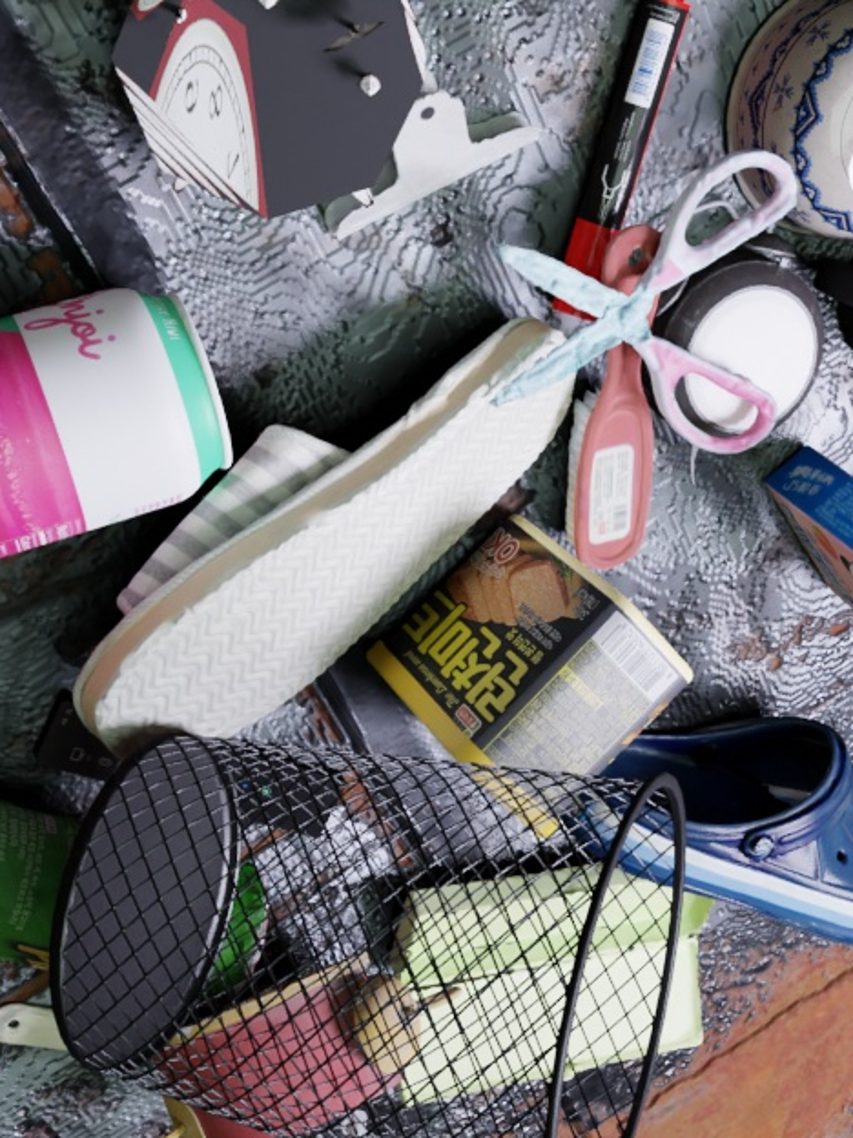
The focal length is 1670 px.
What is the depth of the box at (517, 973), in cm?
92.3
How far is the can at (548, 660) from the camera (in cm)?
77.7
